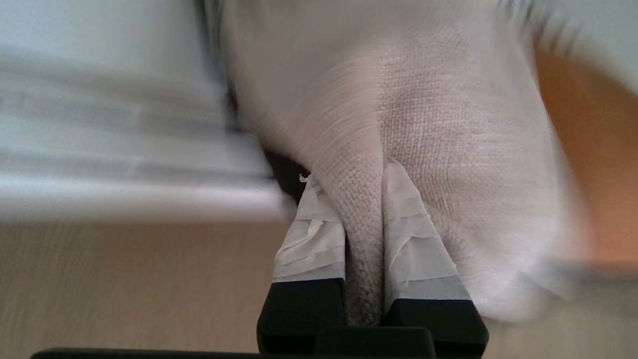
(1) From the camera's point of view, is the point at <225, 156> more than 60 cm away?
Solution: no
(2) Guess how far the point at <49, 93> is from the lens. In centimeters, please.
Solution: I'd say 25.1 cm.
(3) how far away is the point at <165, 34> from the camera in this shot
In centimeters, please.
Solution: About 30.9 cm from the camera.
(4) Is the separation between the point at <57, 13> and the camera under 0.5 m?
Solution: yes
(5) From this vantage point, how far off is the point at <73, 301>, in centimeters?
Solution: The point at <73, 301> sits about 28.5 cm away.
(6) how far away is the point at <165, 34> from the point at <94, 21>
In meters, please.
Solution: Best guess: 0.054 m.
